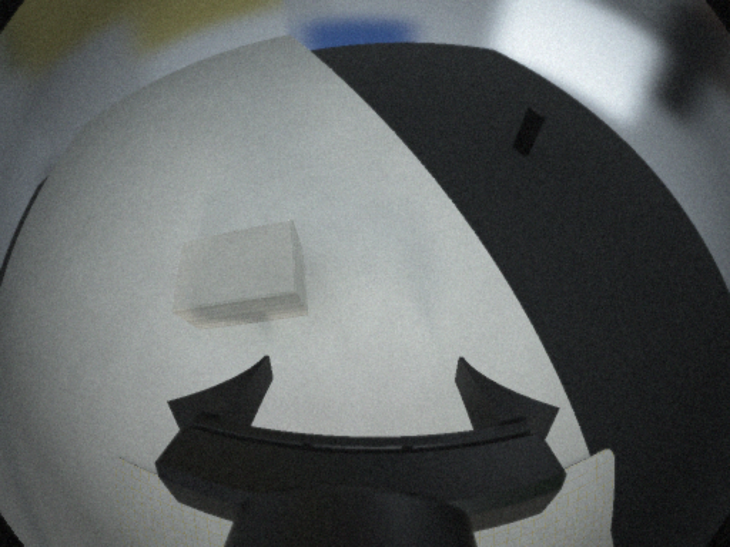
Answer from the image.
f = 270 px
> How far back from the lens is the block at (241, 277)? Use a full sentence.
In this image, the depth of the block at (241, 277) is roughly 15.1 cm.
> Need the farther of the surface at (123, 400) and the surface at (603, 289) from the camera. Use a full sentence.
Of the surface at (123, 400) and the surface at (603, 289), the camera is farther from the surface at (603, 289).
> What's the depth to the surface at (260, 150)? Tell me briefly.
The surface at (260, 150) is at a depth of 27.5 cm.
> What's farther from the viewpoint: the surface at (385, 231) or the surface at (619, 292)? Use a full sentence.
In terms of distance to the camera, between the surface at (385, 231) and the surface at (619, 292) the larger belongs to the surface at (619, 292).
> I want to know how far the surface at (237, 306) is from the camera. Use a full sentence.
In this image, the depth of the surface at (237, 306) is roughly 15.1 cm.
